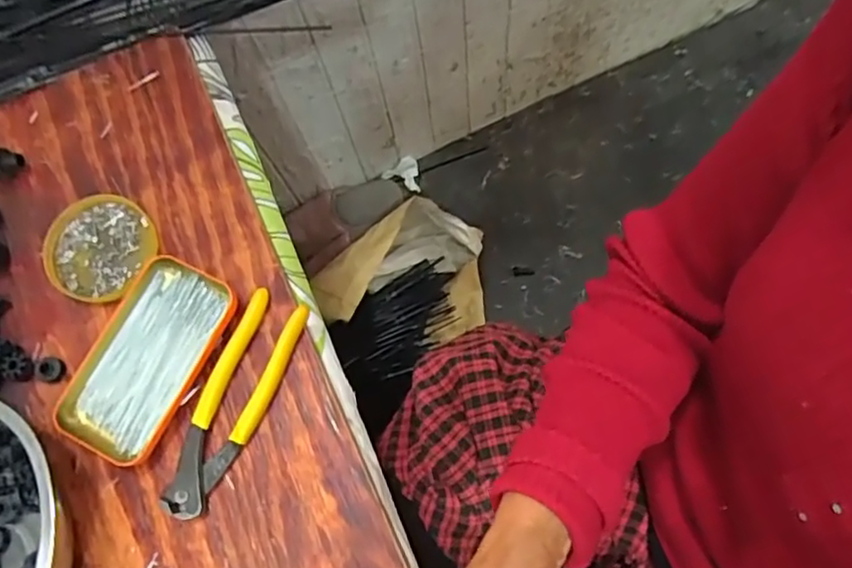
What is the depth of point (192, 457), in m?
0.433
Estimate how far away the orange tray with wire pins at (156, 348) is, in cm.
45.3
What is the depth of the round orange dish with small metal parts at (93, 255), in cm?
48.6
